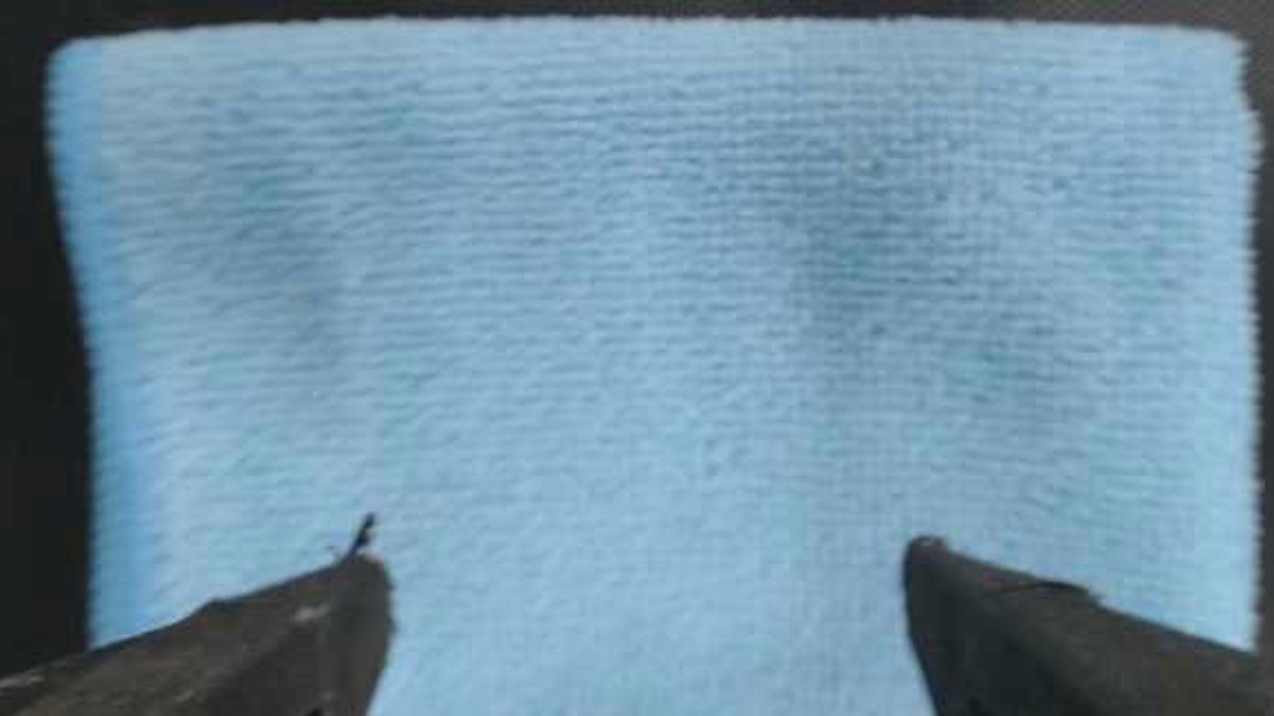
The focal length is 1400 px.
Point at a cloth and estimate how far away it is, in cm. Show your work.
Location: (640, 573)
Opposite edges: (96, 514), (1258, 504)
Span in the image = √((1258 - 96)² + (514 - 504)²) = 1162 px
Physical span ≈ 14.6 cm
Depth = focal length · physical span / span in the image = 1400 · 14.6 / 1162 = 17.6 cm
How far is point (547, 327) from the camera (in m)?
0.168
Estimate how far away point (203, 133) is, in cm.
16.2
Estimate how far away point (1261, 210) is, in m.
0.173
